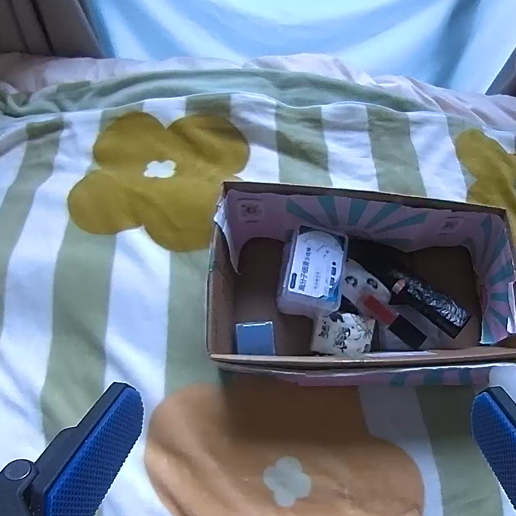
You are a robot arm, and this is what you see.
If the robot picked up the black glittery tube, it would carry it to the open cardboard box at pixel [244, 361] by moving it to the left in the frame.
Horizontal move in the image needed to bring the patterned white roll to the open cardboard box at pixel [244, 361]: left.
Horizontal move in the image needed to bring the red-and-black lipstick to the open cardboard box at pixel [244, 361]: left.
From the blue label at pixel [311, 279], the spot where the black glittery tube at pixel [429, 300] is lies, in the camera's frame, 5.0 inches right, 0.9 inches down and 1.0 inches forward.
